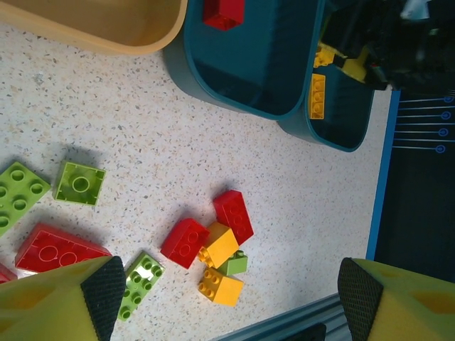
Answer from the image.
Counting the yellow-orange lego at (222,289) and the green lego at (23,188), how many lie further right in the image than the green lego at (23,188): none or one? one
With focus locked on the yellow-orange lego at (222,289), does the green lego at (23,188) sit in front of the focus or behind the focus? in front of the focus
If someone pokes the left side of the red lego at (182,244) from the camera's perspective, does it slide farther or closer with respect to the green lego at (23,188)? farther
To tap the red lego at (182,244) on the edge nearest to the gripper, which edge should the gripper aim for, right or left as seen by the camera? right
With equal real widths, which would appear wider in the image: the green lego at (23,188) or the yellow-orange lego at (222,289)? the green lego
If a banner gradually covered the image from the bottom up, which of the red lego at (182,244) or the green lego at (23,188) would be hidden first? the red lego
